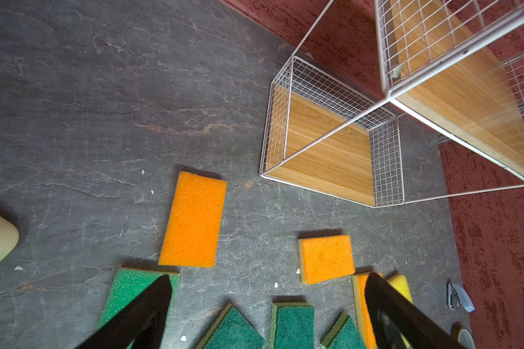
Which way should I push the dark green sponge at column 343, row 337 to get it closer to the orange sponge at column 189, row 246: right or left, from the camera's view?
Answer: left
Turned upside down, would this picture show the dark green sponge at column 343, row 337 on the gripper's left?
Answer: yes
